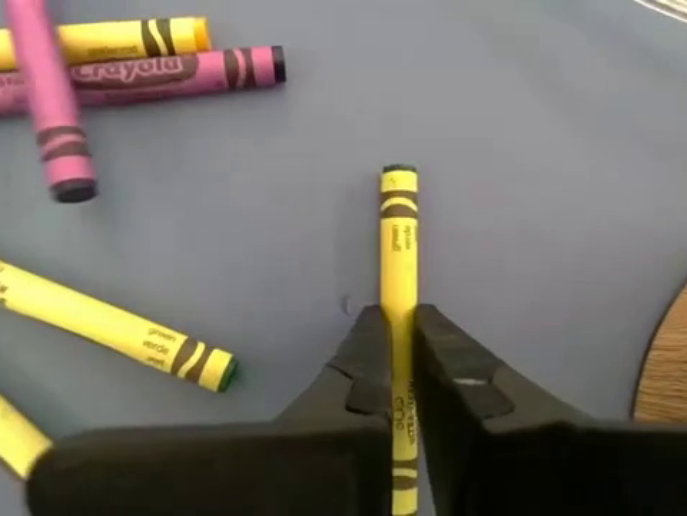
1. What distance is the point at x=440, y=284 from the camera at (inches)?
4.4 in
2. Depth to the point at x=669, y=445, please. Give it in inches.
1.4 in
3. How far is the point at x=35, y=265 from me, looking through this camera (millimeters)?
104 mm
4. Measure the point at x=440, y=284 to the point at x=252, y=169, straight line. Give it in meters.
0.053 m
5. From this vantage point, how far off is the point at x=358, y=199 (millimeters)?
113 mm
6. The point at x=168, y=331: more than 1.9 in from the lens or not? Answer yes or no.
yes
